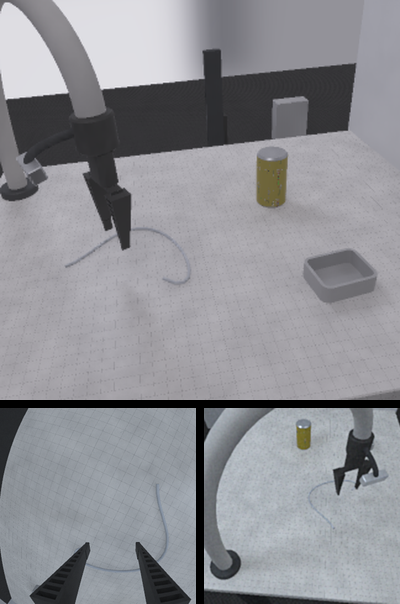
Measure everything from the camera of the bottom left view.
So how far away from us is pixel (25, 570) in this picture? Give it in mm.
~335mm.
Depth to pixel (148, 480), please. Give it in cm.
~21.5cm.
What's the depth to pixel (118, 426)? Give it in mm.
~200mm.
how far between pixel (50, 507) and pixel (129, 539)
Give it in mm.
~179mm.
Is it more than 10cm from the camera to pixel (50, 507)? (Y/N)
Y.
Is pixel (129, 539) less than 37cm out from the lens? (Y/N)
Y.
